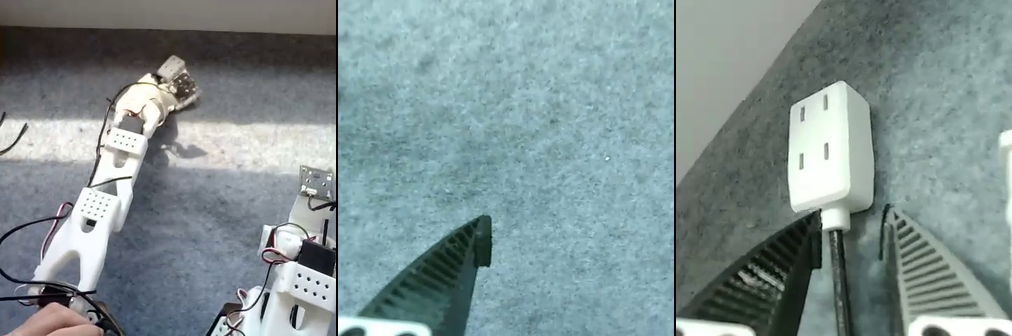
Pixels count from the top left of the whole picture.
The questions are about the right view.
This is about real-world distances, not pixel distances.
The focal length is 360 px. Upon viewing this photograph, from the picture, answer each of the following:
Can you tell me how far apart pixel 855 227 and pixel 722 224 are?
83mm

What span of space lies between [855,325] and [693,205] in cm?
13.1

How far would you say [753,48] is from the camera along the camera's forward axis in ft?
0.70

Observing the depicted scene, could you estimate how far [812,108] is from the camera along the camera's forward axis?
14.6 centimetres

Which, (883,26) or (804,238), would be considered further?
(883,26)

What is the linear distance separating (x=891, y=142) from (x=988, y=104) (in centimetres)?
3.7

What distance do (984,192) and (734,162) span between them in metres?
0.14

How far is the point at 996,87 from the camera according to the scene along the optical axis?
0.410 ft

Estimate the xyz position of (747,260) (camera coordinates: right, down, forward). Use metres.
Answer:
(-0.026, 0.025, 0.099)

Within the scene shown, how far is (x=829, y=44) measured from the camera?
7.68 inches

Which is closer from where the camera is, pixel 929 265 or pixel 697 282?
pixel 929 265

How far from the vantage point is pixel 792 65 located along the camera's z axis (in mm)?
209

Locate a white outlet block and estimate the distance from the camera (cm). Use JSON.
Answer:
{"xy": [827, 148], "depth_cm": 13.2}

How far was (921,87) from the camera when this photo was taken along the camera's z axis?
145 mm

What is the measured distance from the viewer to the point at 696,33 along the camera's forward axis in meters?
0.20

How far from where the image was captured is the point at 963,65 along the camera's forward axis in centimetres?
13.7

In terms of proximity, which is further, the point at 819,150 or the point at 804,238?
the point at 819,150

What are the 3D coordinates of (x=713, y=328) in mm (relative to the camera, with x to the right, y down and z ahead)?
(-26, 32, 74)
